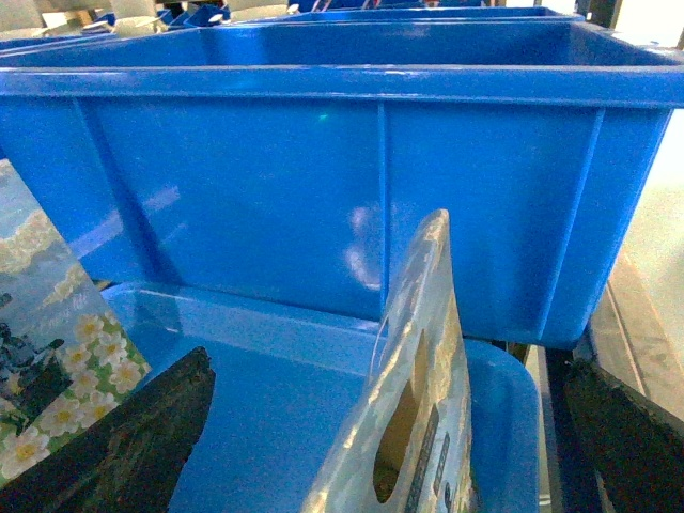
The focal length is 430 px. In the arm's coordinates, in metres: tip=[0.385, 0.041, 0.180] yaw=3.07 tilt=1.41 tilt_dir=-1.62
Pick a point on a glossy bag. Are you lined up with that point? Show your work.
Glossy bag: pixel (412, 385)
Spot straight below the gripper: (387, 362)
Gap right in the picture ≈ 0.005 m
Gap up in the picture ≈ -0.001 m
Picture right, in the arm's axes = (cos(yaw), sin(yaw)) = (cos(3.07), sin(3.07)) = (-0.997, 0.072)
Picture up, in the arm's axes = (-sin(yaw), cos(yaw)) = (-0.072, -0.997)
Move = gap right × picture right + gap up × picture up = 0.005 × (-0.997, 0.072) + (-0.001) × (-0.072, -0.997) = (-0.005, 0.001) m
Goal = tip + move = (0.385, 0.041) + (-0.005, 0.001) = (0.380, 0.042) m
Distance to move = √((-0.005)² + 0.001²) = 0.005 m
Lined up (within 0.02 m)? 0.005 < 0.02, so yes
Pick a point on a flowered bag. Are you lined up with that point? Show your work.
Flowered bag: pixel (59, 354)
Spot straight below the gripper: (387, 362)
Gap right in the picture ≈ -0.192 m
Gap up in the picture ≈ 0.092 m
Picture right, in the arm's axes = (cos(yaw), sin(yaw)) = (cos(3.07), sin(3.07)) = (-0.997, 0.072)
Picture up, in the arm's axes = (-sin(yaw), cos(yaw)) = (-0.072, -0.997)
Move = gap right × picture right + gap up × picture up = -0.192 × (-0.997, 0.072) + 0.092 × (-0.072, -0.997) = (0.185, -0.106) m
Goal = tip + move = (0.385, 0.041) + (0.185, -0.106) = (0.570, -0.065) m
Distance to move = √(0.185² + (-0.106)²) = 0.213 m
Lined up (within 0.02 m)? 0.213 ≥ 0.02, so no
